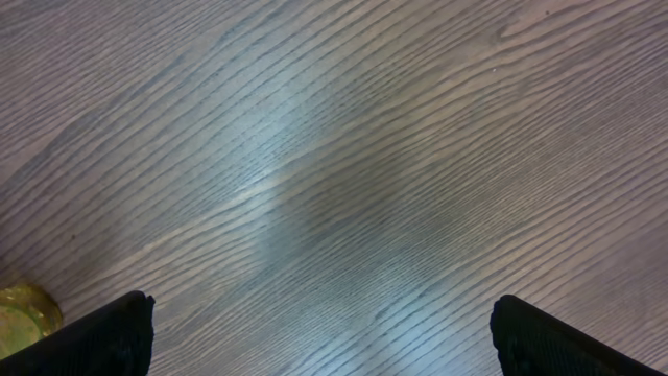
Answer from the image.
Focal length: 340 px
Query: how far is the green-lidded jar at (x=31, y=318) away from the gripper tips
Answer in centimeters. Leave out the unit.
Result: 29.5
